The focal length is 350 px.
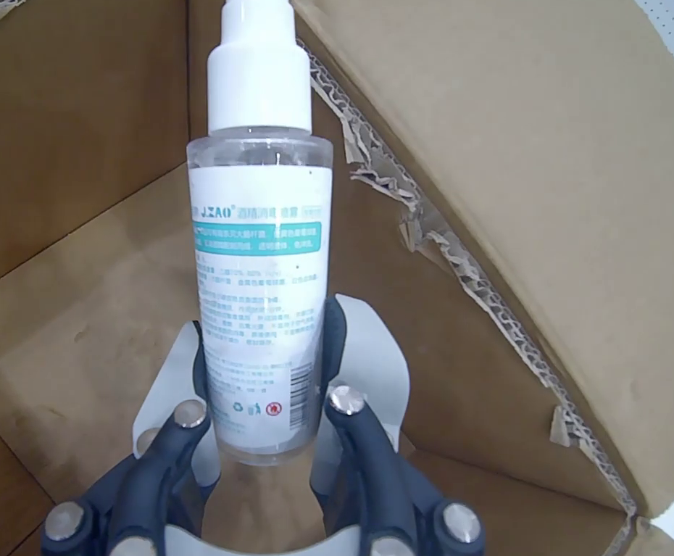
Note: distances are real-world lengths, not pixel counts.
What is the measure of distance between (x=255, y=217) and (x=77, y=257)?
7.95 inches

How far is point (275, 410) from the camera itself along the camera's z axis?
0.314 feet

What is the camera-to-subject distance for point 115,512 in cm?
5.4

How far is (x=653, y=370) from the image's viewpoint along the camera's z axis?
0.15 m

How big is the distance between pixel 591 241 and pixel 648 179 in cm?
4.2

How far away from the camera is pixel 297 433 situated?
10.2cm

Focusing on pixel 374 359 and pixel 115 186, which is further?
pixel 115 186

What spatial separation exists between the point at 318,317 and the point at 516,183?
0.301ft

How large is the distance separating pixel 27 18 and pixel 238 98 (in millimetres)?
93

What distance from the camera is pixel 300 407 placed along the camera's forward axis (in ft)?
0.33

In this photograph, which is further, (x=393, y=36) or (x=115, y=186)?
(x=115, y=186)

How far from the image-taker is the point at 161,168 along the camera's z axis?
0.23m

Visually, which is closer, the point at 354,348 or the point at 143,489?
the point at 143,489

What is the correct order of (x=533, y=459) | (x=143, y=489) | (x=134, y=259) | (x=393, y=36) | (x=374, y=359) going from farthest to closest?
(x=134, y=259)
(x=533, y=459)
(x=393, y=36)
(x=374, y=359)
(x=143, y=489)

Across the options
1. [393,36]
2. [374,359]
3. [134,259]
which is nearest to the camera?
[374,359]

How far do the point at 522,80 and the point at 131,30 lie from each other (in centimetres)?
15.5

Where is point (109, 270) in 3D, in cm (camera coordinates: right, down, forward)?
(-15.6, -0.4, 21.8)

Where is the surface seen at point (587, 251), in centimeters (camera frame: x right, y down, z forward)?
(9.3, -0.9, 14.4)

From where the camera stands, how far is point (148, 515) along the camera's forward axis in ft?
0.18

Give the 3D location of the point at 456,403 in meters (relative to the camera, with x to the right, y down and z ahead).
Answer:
(0.063, 0.070, 0.195)

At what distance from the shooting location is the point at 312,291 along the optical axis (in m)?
0.10

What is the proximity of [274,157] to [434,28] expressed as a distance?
9.9 centimetres

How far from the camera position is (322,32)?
4.97 inches
